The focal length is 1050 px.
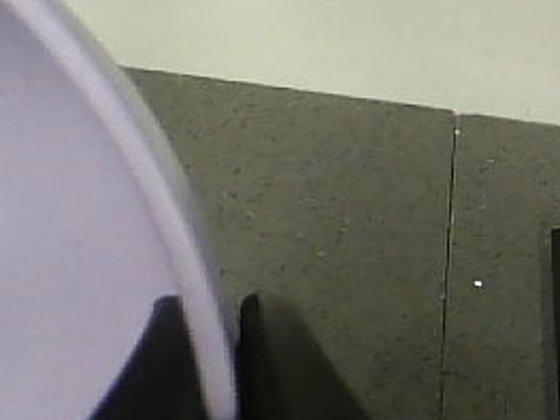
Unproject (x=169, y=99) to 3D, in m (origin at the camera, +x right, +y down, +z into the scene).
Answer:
(-0.080, -0.080, 0.760)

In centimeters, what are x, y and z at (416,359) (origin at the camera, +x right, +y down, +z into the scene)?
(7.6, 8.2, 60.5)

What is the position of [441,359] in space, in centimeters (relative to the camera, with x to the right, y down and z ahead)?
(9.0, 8.2, 60.6)

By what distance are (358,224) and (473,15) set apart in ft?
0.532

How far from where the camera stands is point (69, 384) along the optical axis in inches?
6.11

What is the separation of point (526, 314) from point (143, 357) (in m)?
0.555

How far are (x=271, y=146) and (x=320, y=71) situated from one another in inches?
2.89

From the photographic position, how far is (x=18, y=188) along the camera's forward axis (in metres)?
0.150

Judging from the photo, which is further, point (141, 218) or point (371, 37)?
point (371, 37)

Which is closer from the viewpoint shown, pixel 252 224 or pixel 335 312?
pixel 335 312

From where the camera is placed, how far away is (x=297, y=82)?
2.521 feet

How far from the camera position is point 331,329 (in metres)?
0.617

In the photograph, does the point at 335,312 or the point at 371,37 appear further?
the point at 371,37

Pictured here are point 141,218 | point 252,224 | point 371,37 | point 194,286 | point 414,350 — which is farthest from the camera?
point 371,37

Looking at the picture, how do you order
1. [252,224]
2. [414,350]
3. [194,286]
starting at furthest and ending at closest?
[252,224] → [414,350] → [194,286]

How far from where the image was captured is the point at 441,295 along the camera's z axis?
64.0cm

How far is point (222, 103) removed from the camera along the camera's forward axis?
0.758m

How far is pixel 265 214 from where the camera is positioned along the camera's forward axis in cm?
68.0

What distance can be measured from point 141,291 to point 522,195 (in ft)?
1.921

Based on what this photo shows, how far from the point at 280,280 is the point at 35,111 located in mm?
503

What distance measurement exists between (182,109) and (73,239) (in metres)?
0.609

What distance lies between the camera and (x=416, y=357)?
0.606 m

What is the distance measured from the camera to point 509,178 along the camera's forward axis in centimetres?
71.3
